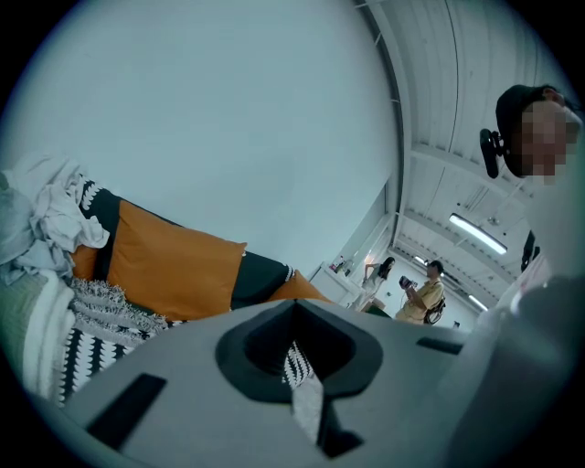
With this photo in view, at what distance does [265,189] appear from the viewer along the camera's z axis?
601mm

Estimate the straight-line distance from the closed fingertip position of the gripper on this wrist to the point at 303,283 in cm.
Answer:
74.4

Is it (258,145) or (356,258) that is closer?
(258,145)

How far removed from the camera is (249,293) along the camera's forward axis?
0.705 metres

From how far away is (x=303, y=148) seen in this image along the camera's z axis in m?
0.604

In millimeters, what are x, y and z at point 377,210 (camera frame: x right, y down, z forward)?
(1437, -331, 2057)

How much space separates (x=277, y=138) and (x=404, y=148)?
1.622 m

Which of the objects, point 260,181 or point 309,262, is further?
point 309,262

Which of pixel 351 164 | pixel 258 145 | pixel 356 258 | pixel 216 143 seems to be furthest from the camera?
pixel 356 258

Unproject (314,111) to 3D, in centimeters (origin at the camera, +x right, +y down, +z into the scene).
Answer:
(11.4, -57.4, 53.1)

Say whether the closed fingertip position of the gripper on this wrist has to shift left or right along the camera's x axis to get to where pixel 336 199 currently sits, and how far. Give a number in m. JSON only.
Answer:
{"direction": "right", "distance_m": 0.328}

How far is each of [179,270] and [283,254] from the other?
638 mm

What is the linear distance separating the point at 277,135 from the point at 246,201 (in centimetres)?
31.3

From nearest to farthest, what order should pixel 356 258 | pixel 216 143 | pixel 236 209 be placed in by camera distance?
pixel 216 143, pixel 236 209, pixel 356 258

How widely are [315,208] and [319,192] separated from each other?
11.1cm

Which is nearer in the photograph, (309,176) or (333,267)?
(309,176)

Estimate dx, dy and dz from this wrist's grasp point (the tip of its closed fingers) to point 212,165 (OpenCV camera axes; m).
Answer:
(-0.291, -0.285, 0.314)

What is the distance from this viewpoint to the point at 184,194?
40.7cm

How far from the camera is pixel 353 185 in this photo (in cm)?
101.4

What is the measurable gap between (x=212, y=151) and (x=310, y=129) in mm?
458

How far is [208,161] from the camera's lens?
1.340 feet

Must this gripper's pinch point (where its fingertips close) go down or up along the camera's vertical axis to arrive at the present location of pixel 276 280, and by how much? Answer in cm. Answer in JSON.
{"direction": "down", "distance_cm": 26.3}

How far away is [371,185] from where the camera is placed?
4.001ft

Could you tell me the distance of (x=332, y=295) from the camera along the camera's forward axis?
3.866 ft

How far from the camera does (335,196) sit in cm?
94.7

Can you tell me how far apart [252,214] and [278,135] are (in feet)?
1.204

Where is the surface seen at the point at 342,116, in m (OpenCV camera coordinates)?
(0.295, -0.661, 0.626)
